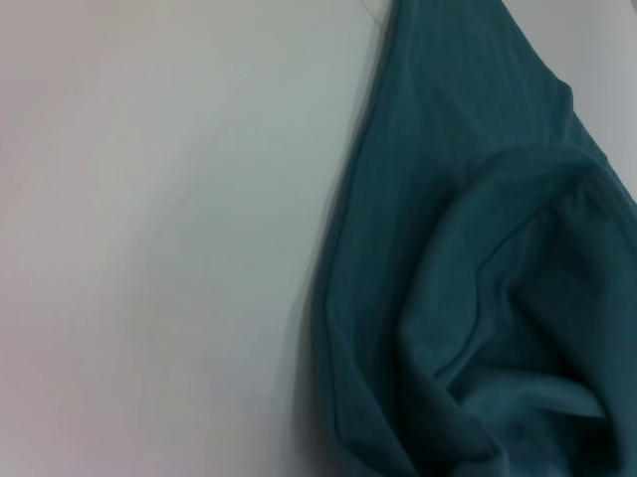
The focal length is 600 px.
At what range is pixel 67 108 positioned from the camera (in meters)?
0.162

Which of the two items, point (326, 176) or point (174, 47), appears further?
point (326, 176)

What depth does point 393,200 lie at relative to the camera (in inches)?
10.14

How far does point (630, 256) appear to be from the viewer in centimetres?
27.5

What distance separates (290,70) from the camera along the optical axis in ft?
0.776

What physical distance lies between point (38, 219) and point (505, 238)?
21.5cm

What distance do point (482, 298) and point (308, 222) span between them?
0.112 meters

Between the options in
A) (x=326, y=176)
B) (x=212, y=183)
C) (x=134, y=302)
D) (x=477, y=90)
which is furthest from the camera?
(x=477, y=90)

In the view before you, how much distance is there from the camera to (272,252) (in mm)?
203

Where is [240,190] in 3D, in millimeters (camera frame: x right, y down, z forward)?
(-24, -17, 200)

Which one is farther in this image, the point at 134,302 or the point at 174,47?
the point at 174,47

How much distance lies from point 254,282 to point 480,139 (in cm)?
19.9

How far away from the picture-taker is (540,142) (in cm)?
41.3

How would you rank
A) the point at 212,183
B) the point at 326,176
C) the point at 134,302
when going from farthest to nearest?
the point at 326,176 > the point at 212,183 > the point at 134,302

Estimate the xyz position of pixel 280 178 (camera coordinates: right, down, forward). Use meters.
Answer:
(-0.011, -0.023, 0.216)

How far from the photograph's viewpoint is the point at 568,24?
545 mm

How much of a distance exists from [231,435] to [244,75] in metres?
0.123

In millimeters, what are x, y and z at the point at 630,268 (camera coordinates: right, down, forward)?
(143, 12, 275)

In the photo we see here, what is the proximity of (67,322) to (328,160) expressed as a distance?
0.125 meters

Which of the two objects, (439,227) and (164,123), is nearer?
(164,123)

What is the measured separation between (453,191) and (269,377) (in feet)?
0.509

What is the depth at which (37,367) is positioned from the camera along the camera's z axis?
0.458 ft

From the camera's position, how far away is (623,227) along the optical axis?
0.277 metres
